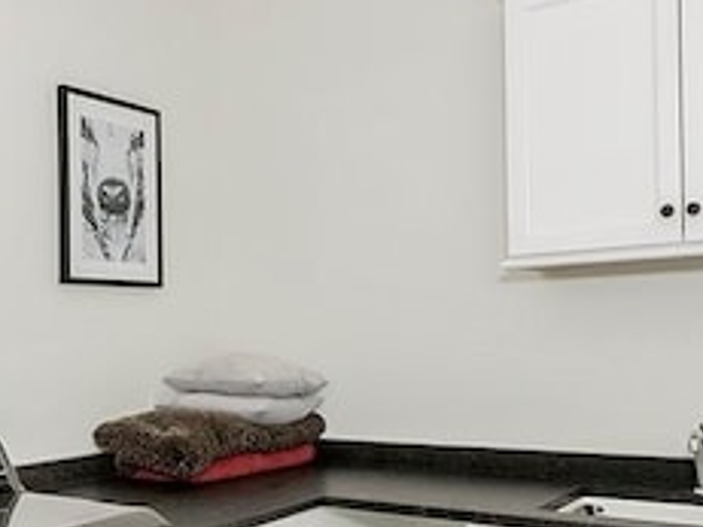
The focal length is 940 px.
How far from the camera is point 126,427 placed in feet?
8.42

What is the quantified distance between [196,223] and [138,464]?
38.3 inches

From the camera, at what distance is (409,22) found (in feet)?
9.97

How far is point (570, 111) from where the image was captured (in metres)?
2.48

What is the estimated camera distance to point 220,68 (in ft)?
11.1

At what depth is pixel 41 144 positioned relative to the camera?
8.48 ft

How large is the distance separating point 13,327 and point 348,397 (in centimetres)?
113

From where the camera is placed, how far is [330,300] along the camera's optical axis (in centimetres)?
313

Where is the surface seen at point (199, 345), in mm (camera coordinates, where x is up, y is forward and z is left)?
(-285, 3184, 535)

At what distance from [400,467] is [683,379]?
0.85 meters

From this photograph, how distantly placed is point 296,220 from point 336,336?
1.38 ft

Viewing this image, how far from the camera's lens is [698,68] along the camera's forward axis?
232cm

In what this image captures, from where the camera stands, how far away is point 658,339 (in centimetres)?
263

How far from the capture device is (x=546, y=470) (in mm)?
2722

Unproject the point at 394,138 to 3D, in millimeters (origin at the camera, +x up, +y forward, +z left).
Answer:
(388, 3055, -114)

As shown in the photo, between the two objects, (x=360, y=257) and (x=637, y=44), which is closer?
(x=637, y=44)

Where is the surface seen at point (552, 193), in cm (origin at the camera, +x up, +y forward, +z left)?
(17, 250, -49)

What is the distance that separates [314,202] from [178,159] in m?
0.48

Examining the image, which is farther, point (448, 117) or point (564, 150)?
point (448, 117)

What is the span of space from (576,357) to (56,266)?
58.6 inches
